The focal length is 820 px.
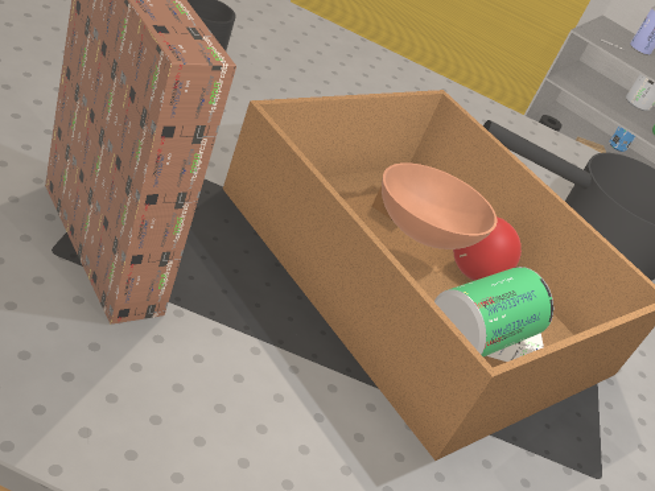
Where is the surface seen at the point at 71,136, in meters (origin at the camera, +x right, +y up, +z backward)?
(-0.235, 0.100, -0.771)

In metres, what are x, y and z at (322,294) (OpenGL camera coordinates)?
(-0.004, -0.050, -0.835)

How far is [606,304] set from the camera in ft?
2.990

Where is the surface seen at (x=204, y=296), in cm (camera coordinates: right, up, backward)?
(-12.0, -5.0, -80.9)

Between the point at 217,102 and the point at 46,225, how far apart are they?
281mm

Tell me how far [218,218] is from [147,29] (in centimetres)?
32.4

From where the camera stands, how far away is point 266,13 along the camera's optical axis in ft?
4.417

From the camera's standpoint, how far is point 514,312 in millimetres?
791

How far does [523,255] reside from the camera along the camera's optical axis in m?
0.993

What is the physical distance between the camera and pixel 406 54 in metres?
2.791

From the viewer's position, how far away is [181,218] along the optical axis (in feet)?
2.278

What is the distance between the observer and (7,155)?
874 mm

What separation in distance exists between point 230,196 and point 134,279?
246mm

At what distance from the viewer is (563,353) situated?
0.743 meters

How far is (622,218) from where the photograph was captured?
3.415ft
